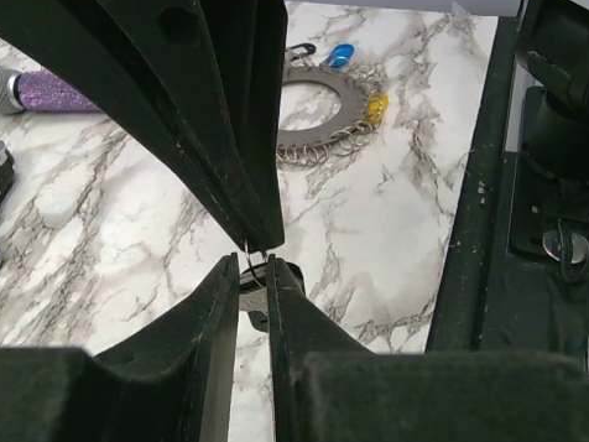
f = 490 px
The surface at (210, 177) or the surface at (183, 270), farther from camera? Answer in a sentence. Between the surface at (210, 177) and the surface at (183, 270), the more distant from the lens is the surface at (183, 270).
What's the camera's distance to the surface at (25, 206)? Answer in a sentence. From where the picture was taken, the surface at (25, 206) is about 42.2 cm away.
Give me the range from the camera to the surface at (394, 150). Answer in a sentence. Relative to the camera, the surface at (394, 150) sits at a depth of 42.9 cm.
